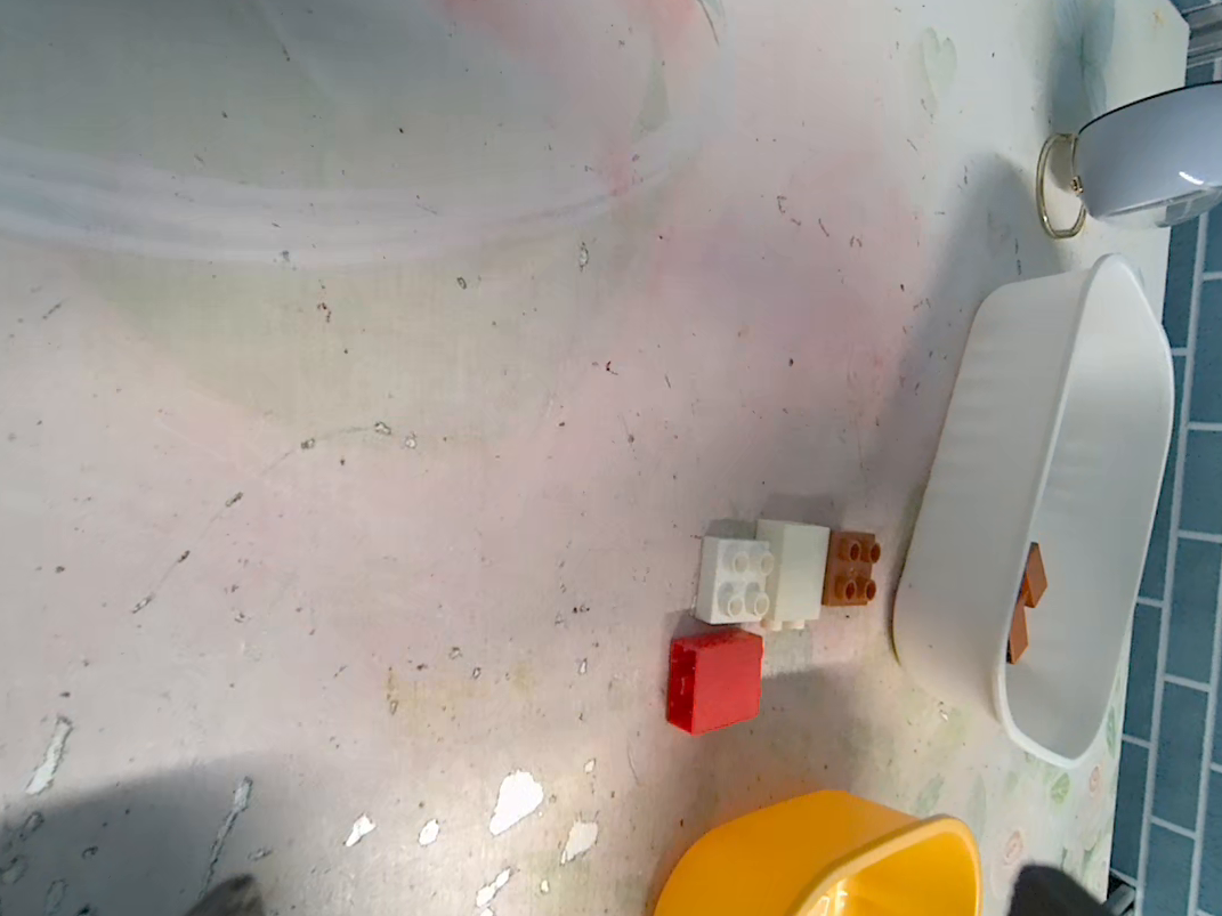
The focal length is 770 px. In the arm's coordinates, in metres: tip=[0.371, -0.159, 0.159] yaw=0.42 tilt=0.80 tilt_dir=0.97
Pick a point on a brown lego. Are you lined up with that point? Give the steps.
Brown lego: pixel (850, 566)
Spot straight below the gripper: (258, 627)
Error right in the image ≈ 0.242 m
Error up in the image ≈ -0.016 m (measured in the arm's xy plane; from this camera angle, the point appears above the landing spot)
Image right, in the arm's axes = (cos(yaw), sin(yaw)) = (cos(0.42), sin(0.42)) = (0.913, 0.408)
Image up, in the arm's axes = (-sin(yaw), cos(yaw)) = (-0.408, 0.913)
Move = error right × image right + error up × image up = 0.242 × (0.913, 0.408) + (-0.016) × (-0.408, 0.913) = (0.227, 0.084) m
Goal = tip + move = (0.371, -0.159) + (0.227, 0.084) = (0.598, -0.075) m
Length of the move = √(0.227² + 0.084²) = 0.242 m
Lined up (within 0.02 m)? 0.242 ≥ 0.02, so no
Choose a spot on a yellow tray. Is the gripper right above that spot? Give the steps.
Yellow tray: pixel (812, 846)
Spot straight below the gripper: (258, 627)
Error right in the image ≈ 0.183 m
Error up in the image ≈ -0.107 m
Image right, in the arm's axes = (cos(yaw), sin(yaw)) = (cos(0.42), sin(0.42)) = (0.913, 0.408)
Image up, in the arm's axes = (-sin(yaw), cos(yaw)) = (-0.408, 0.913)
Move = error right × image right + error up × image up = 0.183 × (0.913, 0.408) + (-0.107) × (-0.408, 0.913) = (0.211, -0.023) m
Goal = tip + move = (0.371, -0.159) + (0.211, -0.023) = (0.582, -0.182) m
Length of the move = √(0.211² + (-0.023)²) = 0.212 m
Lined up (within 0.02 m)? 0.212 ≥ 0.02, so no
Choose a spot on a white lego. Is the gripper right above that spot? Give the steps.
White lego: pixel (736, 561)
Spot straight below the gripper: (258, 627)
Error right in the image ≈ 0.173 m
Error up in the image ≈ -0.006 m (measured in the arm's xy plane; from this camera angle, the point appears above the landing spot)
Image right, in the arm's axes = (cos(yaw), sin(yaw)) = (cos(0.42), sin(0.42)) = (0.913, 0.408)
Image up, in the arm's axes = (-sin(yaw), cos(yaw)) = (-0.408, 0.913)
Move = error right × image right + error up × image up = 0.173 × (0.913, 0.408) + (-0.006) × (-0.408, 0.913) = (0.160, 0.065) m
Goal = tip + move = (0.371, -0.159) + (0.160, 0.065) = (0.531, -0.094) m
Length of the move = √(0.160² + 0.065²) = 0.173 m
Lined up (within 0.02 m)? 0.173 ≥ 0.02, so no
